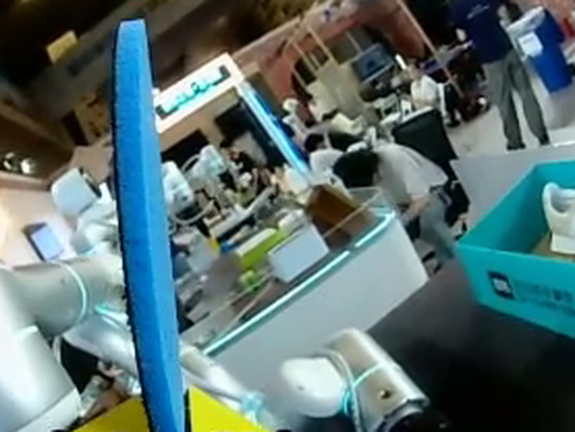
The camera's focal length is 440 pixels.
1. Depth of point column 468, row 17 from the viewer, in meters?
3.07
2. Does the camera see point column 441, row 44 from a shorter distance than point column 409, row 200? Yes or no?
No.
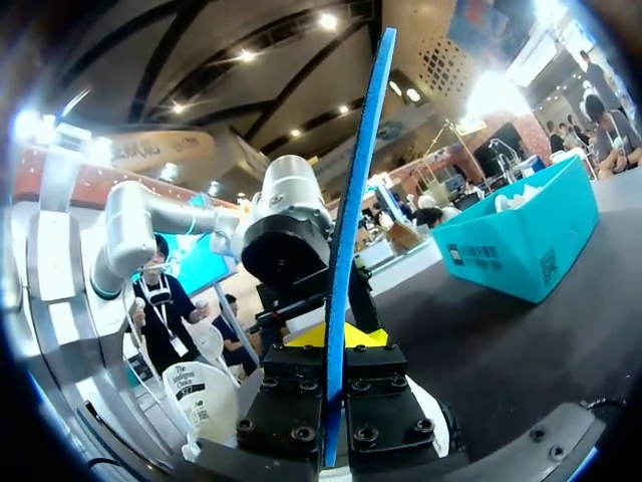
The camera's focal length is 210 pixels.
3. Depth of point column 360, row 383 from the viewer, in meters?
0.06
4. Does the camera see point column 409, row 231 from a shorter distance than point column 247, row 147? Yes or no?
Yes.
